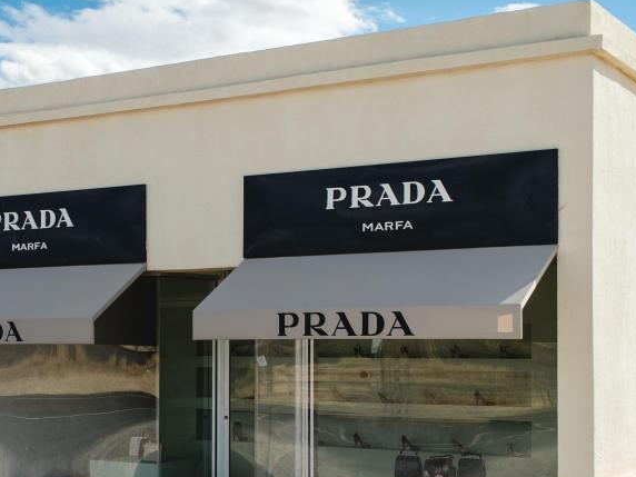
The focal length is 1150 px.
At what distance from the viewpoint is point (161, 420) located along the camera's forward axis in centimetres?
1151

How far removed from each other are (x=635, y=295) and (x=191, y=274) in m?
4.28

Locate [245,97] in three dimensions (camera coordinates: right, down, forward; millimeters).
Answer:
(-686, -1322, 10862)

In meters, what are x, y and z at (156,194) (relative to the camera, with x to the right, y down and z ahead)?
(-1.60, -0.44, 11.32)

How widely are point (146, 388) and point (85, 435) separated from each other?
2.98 ft

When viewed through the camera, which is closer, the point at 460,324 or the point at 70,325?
the point at 460,324

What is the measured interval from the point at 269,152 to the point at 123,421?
10.7 feet

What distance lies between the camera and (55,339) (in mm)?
10879

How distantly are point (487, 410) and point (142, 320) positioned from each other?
3.75m

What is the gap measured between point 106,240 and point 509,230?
4.23 metres

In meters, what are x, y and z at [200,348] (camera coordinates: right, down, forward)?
(-1.23, 1.15, 11.98)

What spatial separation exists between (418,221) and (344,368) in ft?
4.91

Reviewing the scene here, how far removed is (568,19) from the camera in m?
9.60

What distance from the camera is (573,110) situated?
9.41 meters

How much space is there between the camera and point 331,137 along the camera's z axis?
34.3 ft

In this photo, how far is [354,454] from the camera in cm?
1021

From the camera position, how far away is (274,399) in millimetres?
10701

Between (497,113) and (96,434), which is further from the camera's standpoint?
(96,434)

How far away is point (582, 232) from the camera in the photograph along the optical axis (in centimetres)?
927

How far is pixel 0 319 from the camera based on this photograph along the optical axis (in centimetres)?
1123
